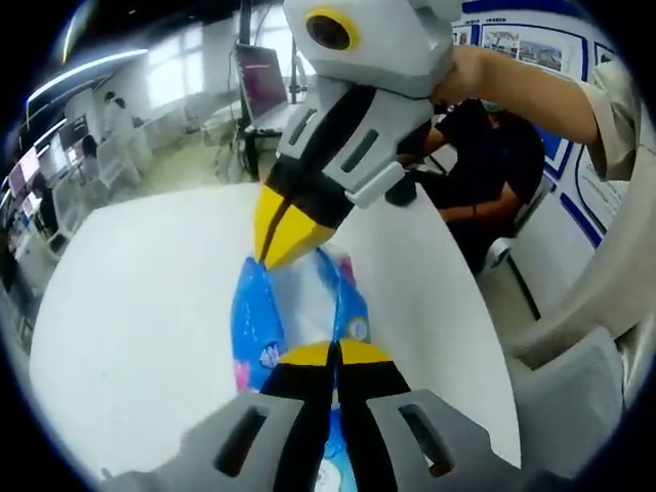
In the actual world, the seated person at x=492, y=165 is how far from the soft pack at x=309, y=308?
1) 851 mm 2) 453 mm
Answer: 1) 851 mm
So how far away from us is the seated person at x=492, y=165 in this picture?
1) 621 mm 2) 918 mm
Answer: 1) 621 mm
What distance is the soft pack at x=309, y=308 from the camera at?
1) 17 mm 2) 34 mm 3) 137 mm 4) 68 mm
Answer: 3) 137 mm
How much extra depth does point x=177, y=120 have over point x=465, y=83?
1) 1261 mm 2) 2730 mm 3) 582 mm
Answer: 2) 2730 mm
